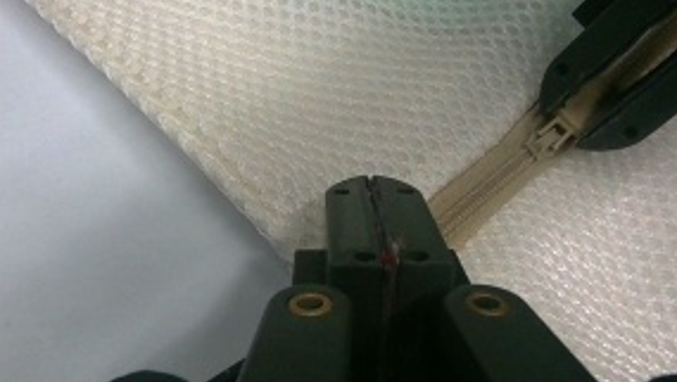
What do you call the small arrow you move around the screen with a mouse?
The cursor, or pointer
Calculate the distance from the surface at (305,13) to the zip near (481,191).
The estimated distance from the zip near (481,191) to the surface at (305,13) is 6.8 centimeters.
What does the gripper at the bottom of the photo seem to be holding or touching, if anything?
Apparently the end of the beige zip
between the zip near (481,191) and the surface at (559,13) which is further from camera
Comparing the surface at (559,13) and the zip near (481,191), the more distant object is the surface at (559,13).
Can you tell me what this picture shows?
A dark gripper is over a white mesh fabric item with a beige zip, while a second dark gripper is at the zip's slider.
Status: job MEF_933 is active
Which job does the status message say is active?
MEF_933
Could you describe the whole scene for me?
A white, honeycomb-textured mesh item with a beige zip lies on a plain, pale grey-blue surface. A dark gripper with two brass-coloured rings reaches in from the bottom. Another dark gripper comes in from the upper right, by the zip's slider.
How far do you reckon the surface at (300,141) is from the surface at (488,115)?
The distance of the surface at (300,141) from the surface at (488,115) is about 4.9 centimeters.
